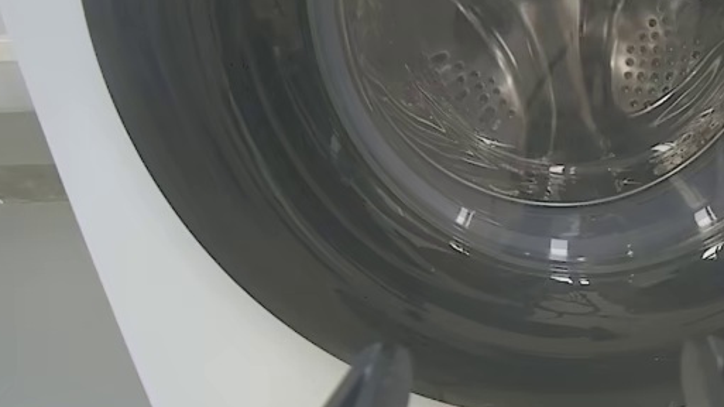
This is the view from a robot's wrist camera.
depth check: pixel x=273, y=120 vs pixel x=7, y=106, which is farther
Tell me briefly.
Of pixel x=273, y=120 and pixel x=7, y=106, the camera is farther from pixel x=7, y=106.

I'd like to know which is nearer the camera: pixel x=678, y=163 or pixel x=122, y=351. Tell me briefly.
Between pixel x=678, y=163 and pixel x=122, y=351, the one that comes first in depth is pixel x=678, y=163.

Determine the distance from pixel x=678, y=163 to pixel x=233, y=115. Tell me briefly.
A straight line from pixel x=678, y=163 to pixel x=233, y=115 would be 264 millimetres long.

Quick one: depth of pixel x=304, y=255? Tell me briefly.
The range from the camera to pixel x=304, y=255 is 417 millimetres.

